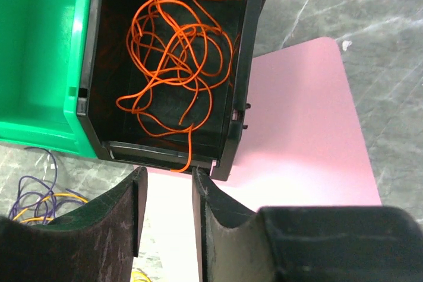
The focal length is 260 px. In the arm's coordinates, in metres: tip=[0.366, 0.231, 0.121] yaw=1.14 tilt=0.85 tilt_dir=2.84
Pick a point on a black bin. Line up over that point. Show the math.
Black bin: at (244, 89)
Spot straight below the gripper: (184, 161)
Gap right in the picture ≈ 0.045 m
Gap up in the picture ≈ 0.053 m
Picture right, in the arm's axes = (cos(yaw), sin(yaw)) = (cos(1.14), sin(1.14)) = (0.418, 0.909)
Picture up, in the arm's axes = (-sin(yaw), cos(yaw)) = (-0.909, 0.418)
Move = gap right × picture right + gap up × picture up = 0.045 × (0.418, 0.909) + 0.053 × (-0.909, 0.418) = (-0.029, 0.063) m
Target = tip + move = (0.366, 0.231) + (-0.029, 0.063) = (0.337, 0.294) m
Distance to move = √((-0.029)² + 0.063²) = 0.069 m
Lined up before the move (within 0.02 m)? 0.069 ≥ 0.02, so no
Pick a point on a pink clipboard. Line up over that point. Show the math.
Pink clipboard: at (291, 137)
Spot straight below the gripper: (184, 161)
Gap right in the picture ≈ 0.096 m
Gap up in the picture ≈ 0.020 m
Picture right, in the arm's axes = (cos(yaw), sin(yaw)) = (cos(1.14), sin(1.14)) = (0.418, 0.909)
Picture up, in the arm's axes = (-sin(yaw), cos(yaw)) = (-0.909, 0.418)
Move = gap right × picture right + gap up × picture up = 0.096 × (0.418, 0.909) + 0.020 × (-0.909, 0.418) = (0.022, 0.096) m
Target = tip + move = (0.366, 0.231) + (0.022, 0.096) = (0.388, 0.327) m
Distance to move = √(0.022² + 0.096²) = 0.098 m
Lined up before the move (within 0.02 m)? 0.098 ≥ 0.02, so no
